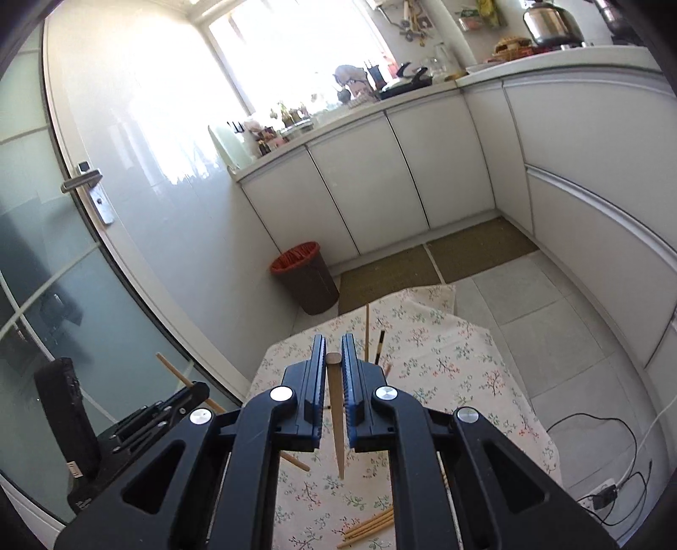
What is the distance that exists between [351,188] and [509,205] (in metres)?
0.781

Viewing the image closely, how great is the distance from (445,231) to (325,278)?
2.285ft

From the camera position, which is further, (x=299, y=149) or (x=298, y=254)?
(x=298, y=254)

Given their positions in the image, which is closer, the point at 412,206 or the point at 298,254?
the point at 412,206

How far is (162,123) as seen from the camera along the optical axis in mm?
758

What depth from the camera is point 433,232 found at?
1.322m

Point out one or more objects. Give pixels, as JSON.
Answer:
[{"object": "glass door", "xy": [50, 270]}]

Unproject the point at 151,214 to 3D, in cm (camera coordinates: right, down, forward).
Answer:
(-58.4, -20.9, 66.7)

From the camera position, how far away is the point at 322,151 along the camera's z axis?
1119 mm

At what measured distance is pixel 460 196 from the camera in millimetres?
1175

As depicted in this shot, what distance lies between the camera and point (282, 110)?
4.930 ft

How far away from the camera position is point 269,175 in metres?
1.200

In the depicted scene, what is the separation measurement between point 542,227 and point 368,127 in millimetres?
862

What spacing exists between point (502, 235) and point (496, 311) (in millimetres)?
516

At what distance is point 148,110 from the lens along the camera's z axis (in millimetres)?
679

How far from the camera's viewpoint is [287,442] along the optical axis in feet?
0.212

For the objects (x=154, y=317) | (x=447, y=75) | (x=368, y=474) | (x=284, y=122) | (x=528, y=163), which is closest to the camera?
(x=368, y=474)

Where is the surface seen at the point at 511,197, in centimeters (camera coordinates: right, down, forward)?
(80.0, -37.3, 93.8)
